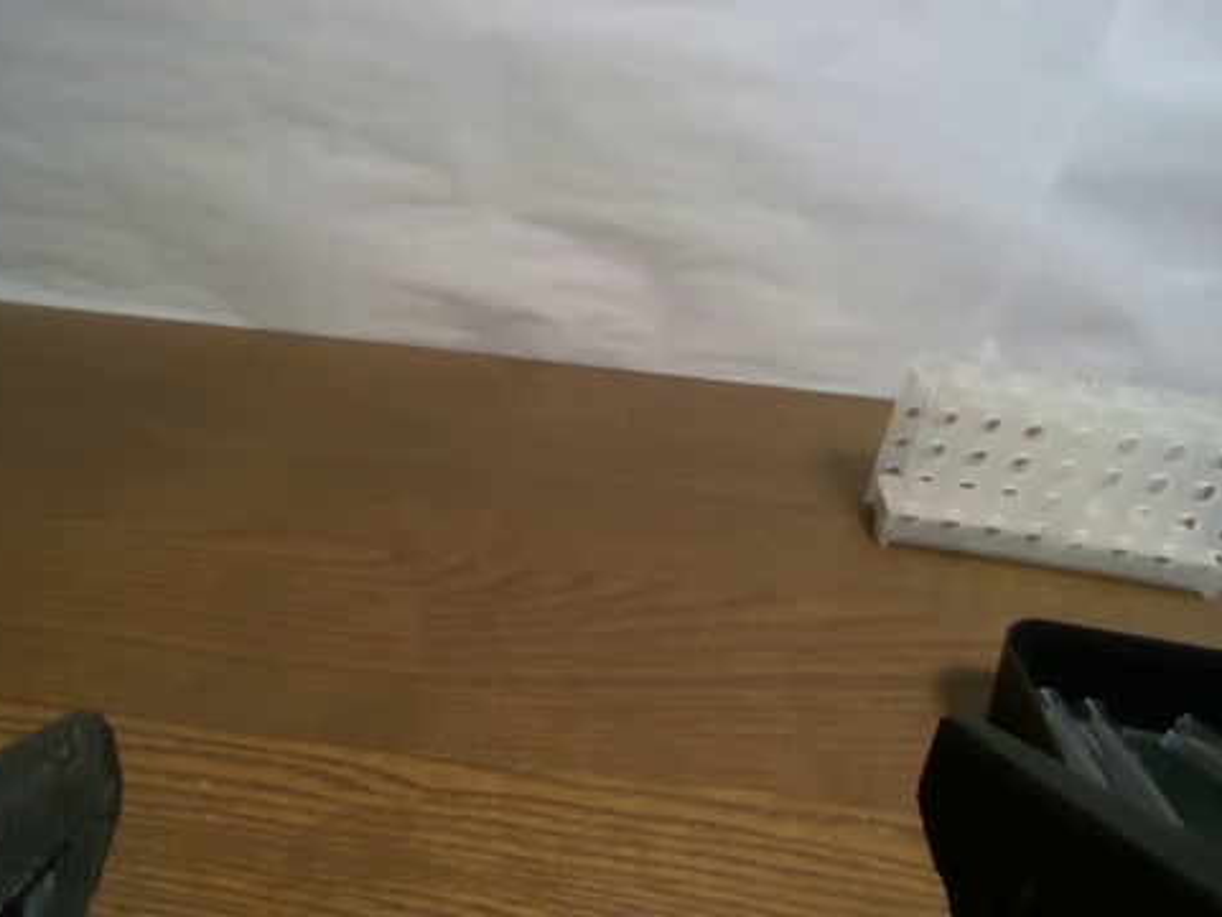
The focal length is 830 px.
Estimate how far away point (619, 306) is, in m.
0.616
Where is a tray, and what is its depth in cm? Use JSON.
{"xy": [1172, 655], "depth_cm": 32.9}
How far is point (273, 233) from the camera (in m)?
0.617
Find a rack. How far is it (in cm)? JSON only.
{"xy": [1078, 472], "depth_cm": 43.7}
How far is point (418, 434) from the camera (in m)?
0.526
